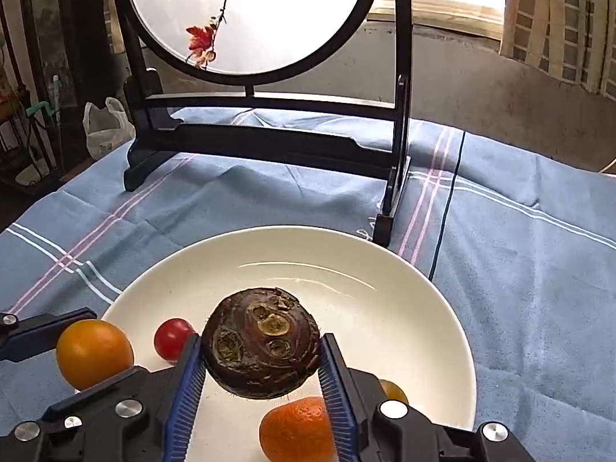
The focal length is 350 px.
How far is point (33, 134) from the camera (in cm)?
182.7
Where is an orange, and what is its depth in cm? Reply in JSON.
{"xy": [94, 350], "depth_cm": 14.1}
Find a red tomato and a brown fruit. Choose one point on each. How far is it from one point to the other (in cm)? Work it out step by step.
Red tomato: pixel (173, 333), depth ≈ 22.6 cm
Brown fruit: pixel (258, 340), depth ≈ 10.8 cm
Gap across the image ≈ 6.4 cm
Depth gap = 22.6 − 10.8 = 11.8 cm
Total distance = √(gap across the image² + depth gap²) = √(6.4² + 11.8²) = 13.4 cm
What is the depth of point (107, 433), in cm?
6.4
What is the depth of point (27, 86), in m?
1.537
